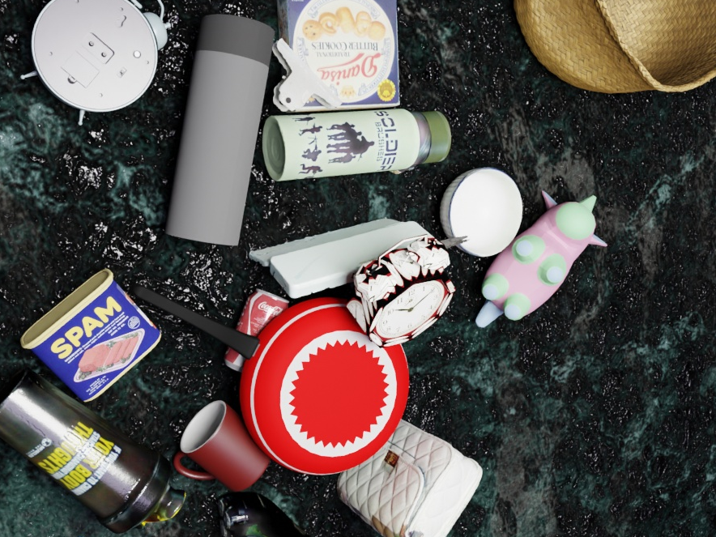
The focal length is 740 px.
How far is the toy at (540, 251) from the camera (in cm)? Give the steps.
Edge pixels: (574, 201), (483, 327)
Physical span across the view ≈ 21.7 cm
Span in pixels = √((574 − 483)² + (327 − 201)²) = 155 px
Distance from the camera = focal length × physical span ÷ span in pixels = 740 × 21.7 ÷ 155 = 103.6 cm
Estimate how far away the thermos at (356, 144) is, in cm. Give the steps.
Edge pixels: (261, 147), (451, 137)
Physical span across the view ≈ 23.2 cm
Span in pixels = √((451 − 261)² + (147 − 137)²) = 190 px
Distance from the camera = focal length × physical span ÷ span in pixels = 740 × 23.2 ÷ 190 = 90.4 cm
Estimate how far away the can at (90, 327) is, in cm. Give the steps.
Edge pixels: (51, 371), (134, 302)
Physical span across the view ≈ 11.7 cm
Span in pixels = √((134 − 51)² + (371 − 302)²) = 108 px
Distance from the camera = focal length × physical span ÷ span in pixels = 740 × 11.7 ÷ 108 = 80.2 cm
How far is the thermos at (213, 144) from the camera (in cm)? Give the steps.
Edge pixels: (239, 16), (201, 242)
Physical span across the view ≈ 25.4 cm
Span in pixels = √((239 − 201)² + (242 − 16)²) = 229 px
Distance from the camera = focal length × physical span ÷ span in pixels = 740 × 25.4 ÷ 229 = 82.1 cm
